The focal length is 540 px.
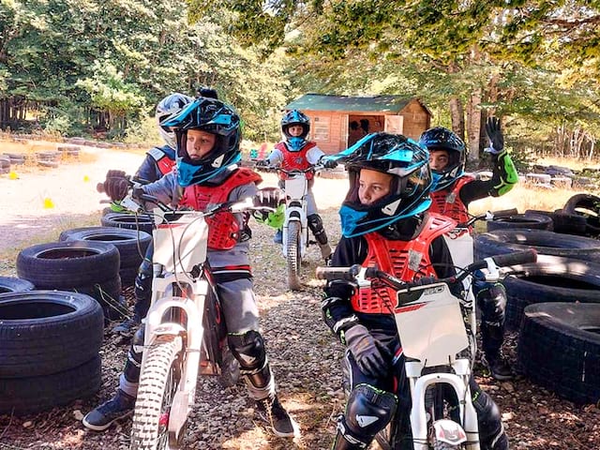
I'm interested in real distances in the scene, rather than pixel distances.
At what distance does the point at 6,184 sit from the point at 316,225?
11.3 m

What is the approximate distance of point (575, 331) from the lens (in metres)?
4.07

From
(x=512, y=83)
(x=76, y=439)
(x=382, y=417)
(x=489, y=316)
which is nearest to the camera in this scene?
(x=382, y=417)

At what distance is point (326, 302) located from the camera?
282 centimetres

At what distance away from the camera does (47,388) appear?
366 cm

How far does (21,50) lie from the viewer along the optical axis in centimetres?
3108

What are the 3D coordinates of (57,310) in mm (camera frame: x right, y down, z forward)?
(-1917, 678, 4270)

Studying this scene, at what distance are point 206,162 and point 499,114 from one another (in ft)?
72.4

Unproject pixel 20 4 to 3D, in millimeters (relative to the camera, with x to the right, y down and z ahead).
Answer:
(-15989, -12614, 30844)

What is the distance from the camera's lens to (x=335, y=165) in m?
3.54

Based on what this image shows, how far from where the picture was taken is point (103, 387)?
4.23 meters

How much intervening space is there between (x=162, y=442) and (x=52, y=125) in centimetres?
3233

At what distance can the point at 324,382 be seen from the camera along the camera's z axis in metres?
4.53

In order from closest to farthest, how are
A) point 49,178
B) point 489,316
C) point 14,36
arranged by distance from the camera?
point 489,316 < point 49,178 < point 14,36

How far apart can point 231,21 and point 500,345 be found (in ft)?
21.4

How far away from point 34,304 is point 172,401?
205cm

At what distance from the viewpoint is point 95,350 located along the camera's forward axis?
396cm

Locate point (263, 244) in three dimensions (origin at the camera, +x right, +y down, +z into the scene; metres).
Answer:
(-0.68, 0.36, 10.23)

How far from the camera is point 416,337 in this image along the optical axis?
2.27m

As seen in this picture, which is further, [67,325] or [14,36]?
[14,36]

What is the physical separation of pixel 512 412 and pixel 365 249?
2.12 meters
